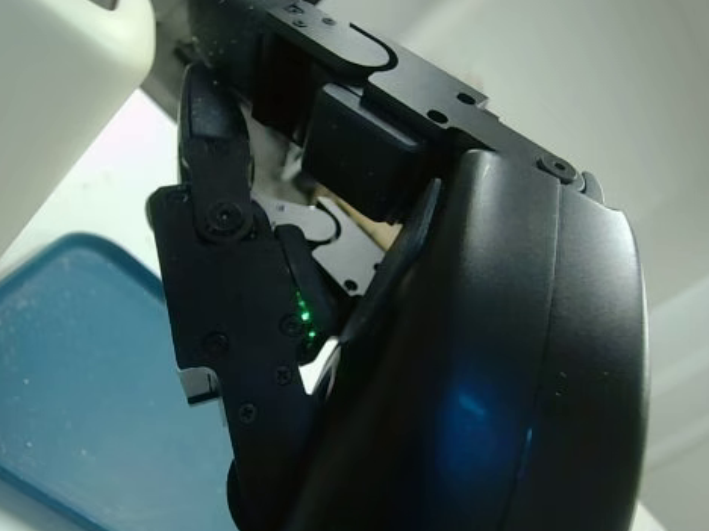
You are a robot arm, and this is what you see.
Range to the spot at pixel (90, 127)?
A) 153 mm
B) 404 mm
C) 249 mm
A
How far is the spot at pixel (196, 459) from where the picture was taken?
A) 251 mm
B) 169 mm
A
What's farther from the viewpoint: the spot at pixel (85, 283) or the spot at pixel (490, 342)?
A) the spot at pixel (85, 283)
B) the spot at pixel (490, 342)
A
How far into the scene is the spot at pixel (91, 206), counting from the camera?
A) 297 mm
B) 192 mm
C) 460 mm
A
Based on this photo, what's the distance between the spot at pixel (90, 127) and the spot at pixel (74, 380)?
A) 195 mm
B) 132 mm
C) 61 mm
D) 90 mm
B
Please give distance of the spot at pixel (490, 342) from the spot at pixel (196, 459).
A) 117 mm
B) 240 mm
C) 494 mm
B
Distance from camera: which is greater, the spot at pixel (349, 105) or the spot at pixel (74, 380)?
A) the spot at pixel (74, 380)
B) the spot at pixel (349, 105)
A
how far apart the spot at pixel (91, 206) and the spot at pixel (85, 283)
A) 7 mm
B) 15 mm
C) 70 mm
D) 33 mm
C
